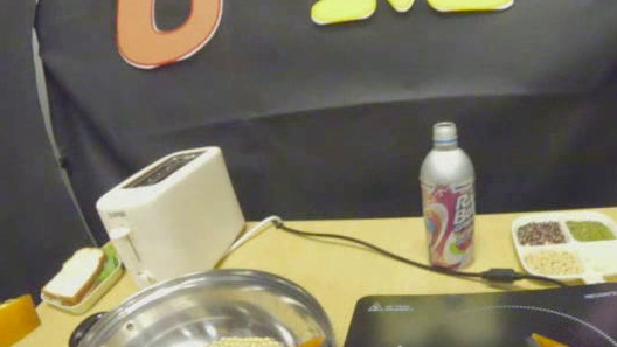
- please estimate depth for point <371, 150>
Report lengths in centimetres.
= 69
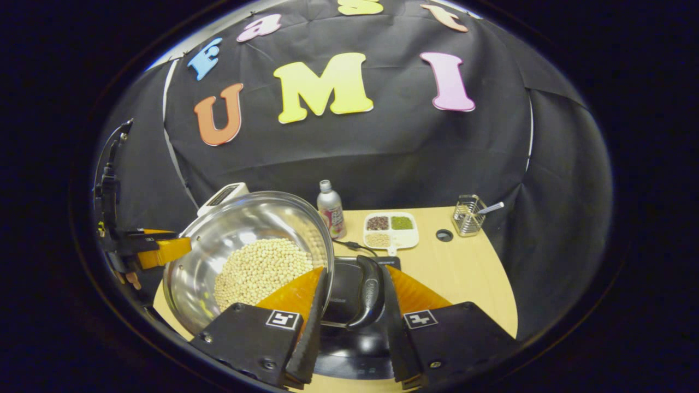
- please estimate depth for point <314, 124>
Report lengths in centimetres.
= 59
